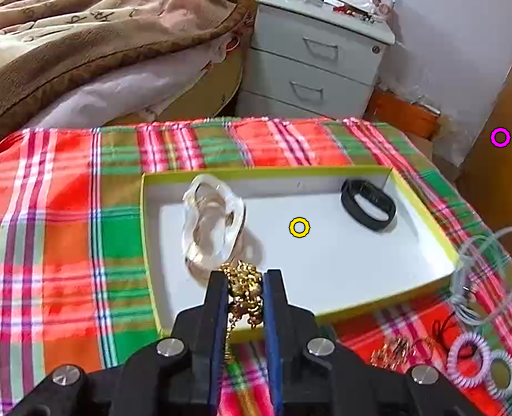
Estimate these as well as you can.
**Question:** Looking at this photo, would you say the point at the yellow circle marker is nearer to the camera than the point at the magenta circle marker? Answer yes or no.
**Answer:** Yes

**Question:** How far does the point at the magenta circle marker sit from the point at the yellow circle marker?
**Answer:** About 1238 mm

